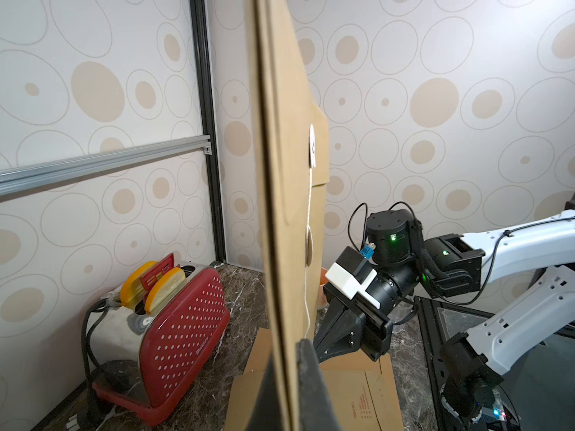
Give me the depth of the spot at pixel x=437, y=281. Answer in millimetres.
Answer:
Maybe 349 millimetres.
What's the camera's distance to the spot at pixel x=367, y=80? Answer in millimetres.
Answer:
Its depth is about 628 millimetres.
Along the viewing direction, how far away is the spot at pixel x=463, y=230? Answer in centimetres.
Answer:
Approximately 66.8 centimetres.
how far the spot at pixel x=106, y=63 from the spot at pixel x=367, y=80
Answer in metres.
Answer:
Roughly 0.602 metres.
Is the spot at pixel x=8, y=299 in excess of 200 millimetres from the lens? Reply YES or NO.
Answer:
YES
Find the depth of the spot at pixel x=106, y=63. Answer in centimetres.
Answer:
Close to 51.6 centimetres.
